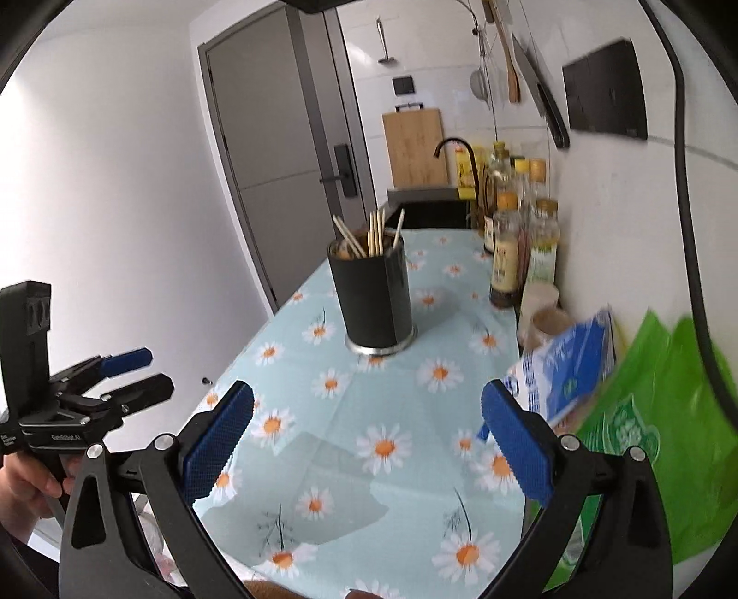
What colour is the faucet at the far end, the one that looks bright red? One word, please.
Black
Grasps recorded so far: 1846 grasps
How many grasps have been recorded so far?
1846 grasps
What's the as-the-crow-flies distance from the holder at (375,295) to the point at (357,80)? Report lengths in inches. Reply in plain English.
The distance from the holder at (375,295) to the point at (357,80) is 47.1 in.
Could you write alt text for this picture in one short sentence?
A kitchen counter with a daisy-print cover holds a dark container of sticks, with bottles and bags along the wall.
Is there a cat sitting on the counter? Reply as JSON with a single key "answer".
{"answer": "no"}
